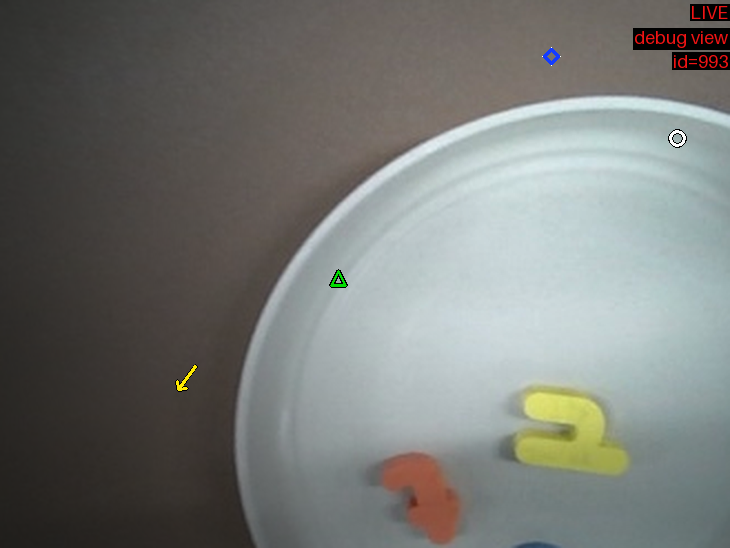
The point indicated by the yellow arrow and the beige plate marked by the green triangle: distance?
0.068 m.
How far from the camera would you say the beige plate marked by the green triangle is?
0.252 m.
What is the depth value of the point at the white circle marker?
0.235 m.
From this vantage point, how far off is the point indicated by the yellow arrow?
0.274 m.
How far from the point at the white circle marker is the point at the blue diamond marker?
0.043 m.
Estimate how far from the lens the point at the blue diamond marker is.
0.251 m.
